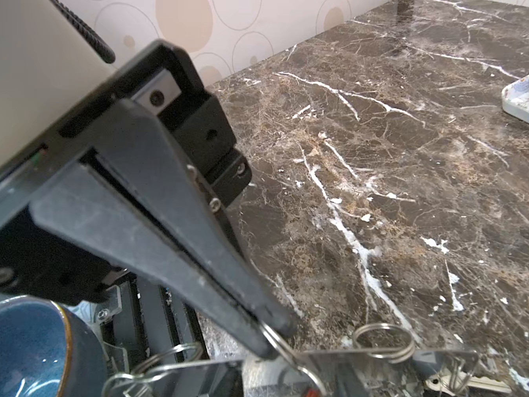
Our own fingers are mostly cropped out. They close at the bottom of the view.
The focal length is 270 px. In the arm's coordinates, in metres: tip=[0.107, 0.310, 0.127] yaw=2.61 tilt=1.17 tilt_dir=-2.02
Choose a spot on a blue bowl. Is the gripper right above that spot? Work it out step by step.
Blue bowl: pixel (5, 386)
Spot straight below the gripper: (286, 381)
Offset right in the image ≈ -0.250 m
Offset up in the image ≈ 0.028 m
Image right, in the arm's axes = (cos(yaw), sin(yaw)) = (cos(2.61), sin(2.61)) = (-0.862, 0.507)
Image up, in the arm's axes = (-sin(yaw), cos(yaw)) = (-0.507, -0.862)
Move = offset right × image right + offset up × image up = -0.250 × (-0.862, 0.507) + 0.028 × (-0.507, -0.862) = (0.201, -0.151) m
Goal = tip + move = (0.107, 0.310) + (0.201, -0.151) = (0.308, 0.159) m
Length of the move = √(0.201² + (-0.151)²) = 0.251 m
Lined up (within 0.02 m)? 0.251 ≥ 0.02, so no
